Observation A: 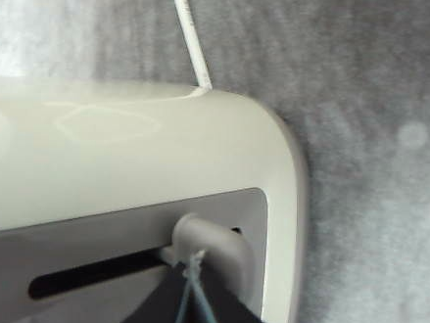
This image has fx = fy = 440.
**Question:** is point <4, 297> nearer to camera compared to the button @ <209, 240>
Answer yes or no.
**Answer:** yes

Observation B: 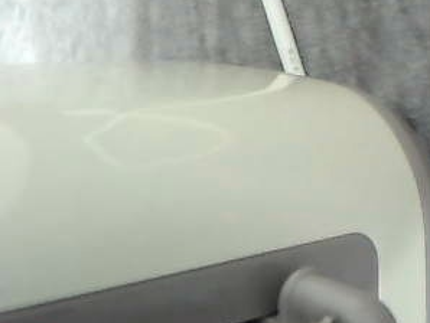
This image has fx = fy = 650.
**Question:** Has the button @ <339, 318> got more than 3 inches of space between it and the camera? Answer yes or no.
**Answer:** yes

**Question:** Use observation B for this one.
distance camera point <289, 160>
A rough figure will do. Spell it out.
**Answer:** six inches

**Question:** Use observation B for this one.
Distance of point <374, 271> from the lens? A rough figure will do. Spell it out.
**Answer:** six inches

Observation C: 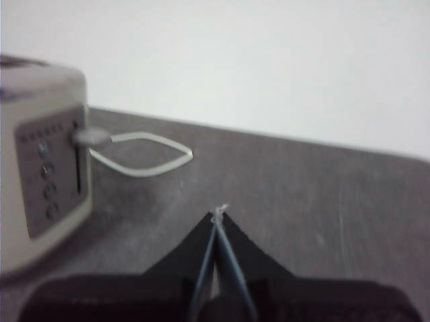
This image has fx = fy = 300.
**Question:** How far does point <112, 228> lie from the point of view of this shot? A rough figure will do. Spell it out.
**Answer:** fourteen inches

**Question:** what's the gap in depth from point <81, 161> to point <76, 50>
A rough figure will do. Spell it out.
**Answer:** seventeen inches

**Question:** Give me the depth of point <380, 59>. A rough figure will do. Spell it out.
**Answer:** twenty-six inches

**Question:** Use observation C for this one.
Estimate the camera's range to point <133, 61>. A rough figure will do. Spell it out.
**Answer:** twenty-nine inches

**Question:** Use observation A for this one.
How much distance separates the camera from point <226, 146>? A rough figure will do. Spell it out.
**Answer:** seven inches

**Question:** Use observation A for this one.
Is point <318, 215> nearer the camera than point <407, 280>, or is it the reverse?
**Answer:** point <407, 280>

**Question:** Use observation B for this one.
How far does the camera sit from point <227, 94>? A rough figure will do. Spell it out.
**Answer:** seven inches

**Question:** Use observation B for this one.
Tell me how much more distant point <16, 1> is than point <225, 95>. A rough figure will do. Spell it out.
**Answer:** thirteen inches

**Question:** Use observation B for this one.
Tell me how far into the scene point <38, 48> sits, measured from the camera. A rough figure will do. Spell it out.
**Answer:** nineteen inches

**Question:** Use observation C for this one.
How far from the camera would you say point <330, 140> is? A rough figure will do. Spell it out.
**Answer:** twenty-nine inches

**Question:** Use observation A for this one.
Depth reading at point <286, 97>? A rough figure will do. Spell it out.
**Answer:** nine inches

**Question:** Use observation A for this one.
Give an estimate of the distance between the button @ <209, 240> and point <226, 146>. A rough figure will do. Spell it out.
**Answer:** two inches

